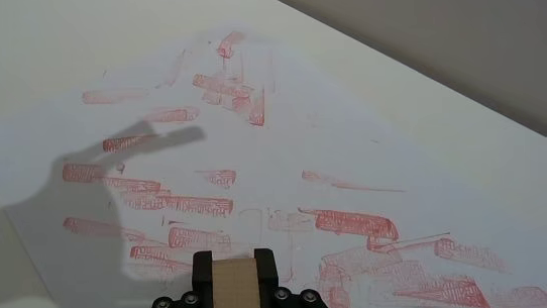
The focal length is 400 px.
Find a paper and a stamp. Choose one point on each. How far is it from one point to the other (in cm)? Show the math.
Paper: at (154, 111), depth ≈ 25.2 cm
Stamp: at (236, 306), depth ≈ 14.5 cm
Offset across the image ≈ 9.7 cm
Depth offset = 25.2 - 14.5 = 10.7 cm
Total distance = √(offset across the image² + depth offset²) = √(9.7² + 10.7²) = 14.4 cm
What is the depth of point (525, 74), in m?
0.244
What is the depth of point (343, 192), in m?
0.219
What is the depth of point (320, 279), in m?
0.190
